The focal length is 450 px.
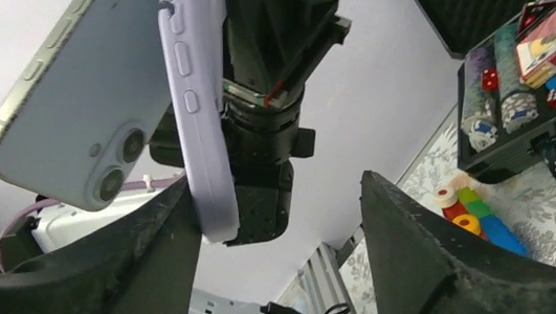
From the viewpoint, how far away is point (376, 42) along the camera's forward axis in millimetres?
755

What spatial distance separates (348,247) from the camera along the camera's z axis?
81.6cm

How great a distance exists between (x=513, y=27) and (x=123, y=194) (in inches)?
19.82

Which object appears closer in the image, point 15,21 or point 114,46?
point 114,46

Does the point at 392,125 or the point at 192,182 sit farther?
the point at 392,125

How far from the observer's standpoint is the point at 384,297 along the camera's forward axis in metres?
0.118

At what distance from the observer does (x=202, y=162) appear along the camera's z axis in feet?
0.424

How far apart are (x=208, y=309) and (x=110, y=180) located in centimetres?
36.6

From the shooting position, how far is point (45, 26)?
70.0cm

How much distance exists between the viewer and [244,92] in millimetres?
266

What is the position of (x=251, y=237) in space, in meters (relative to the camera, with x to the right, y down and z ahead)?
(-0.022, 0.067, 0.388)

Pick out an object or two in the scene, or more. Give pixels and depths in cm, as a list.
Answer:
- pale blue slab phone (83, 69): 13.9 cm

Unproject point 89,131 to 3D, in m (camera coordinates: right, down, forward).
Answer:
(-0.062, -0.009, 0.150)

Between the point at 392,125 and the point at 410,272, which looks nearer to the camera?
the point at 410,272

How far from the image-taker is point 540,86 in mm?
480

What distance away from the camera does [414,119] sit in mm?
805

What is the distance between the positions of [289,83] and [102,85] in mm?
143

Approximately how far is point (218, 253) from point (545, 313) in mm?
836
